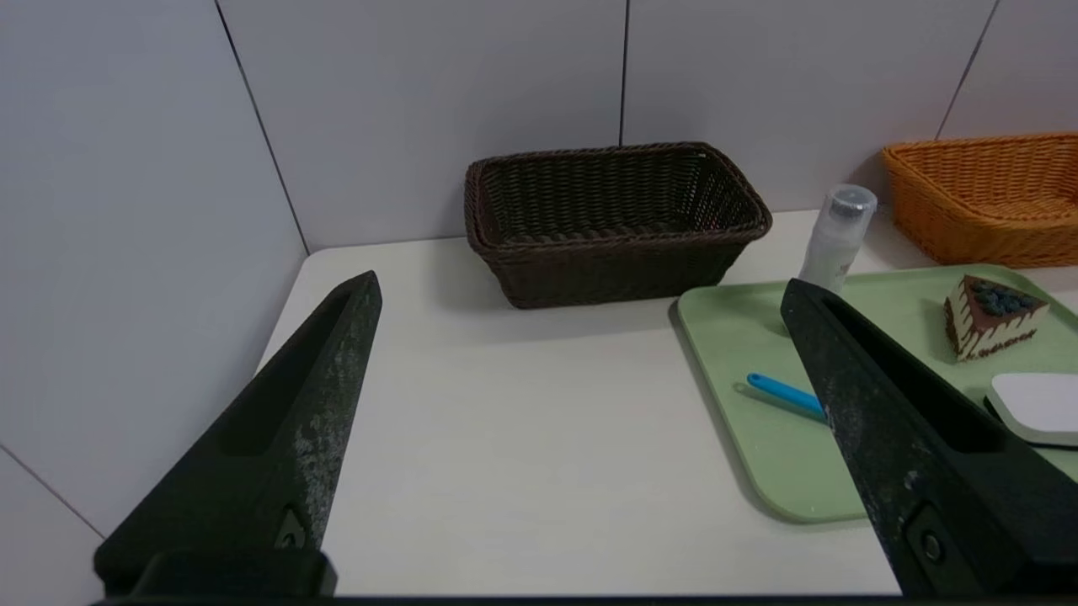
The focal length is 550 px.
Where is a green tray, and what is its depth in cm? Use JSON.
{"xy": [731, 318], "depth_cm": 55.7}
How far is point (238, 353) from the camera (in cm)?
54.2
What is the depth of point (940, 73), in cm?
62.0
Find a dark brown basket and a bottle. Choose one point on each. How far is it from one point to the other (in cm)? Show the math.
Dark brown basket: at (611, 224), depth ≈ 68.2 cm
Bottle: at (847, 209), depth ≈ 43.0 cm
Difference across the image ≈ 15.6 cm
Depth difference = 68.2 - 43.0 = 25.2 cm
Total distance = √(difference across the image² + depth difference²) = √(15.6² + 25.2²) = 29.6 cm
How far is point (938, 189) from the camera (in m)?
0.58
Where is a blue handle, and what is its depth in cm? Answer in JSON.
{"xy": [765, 384], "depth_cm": 46.1}
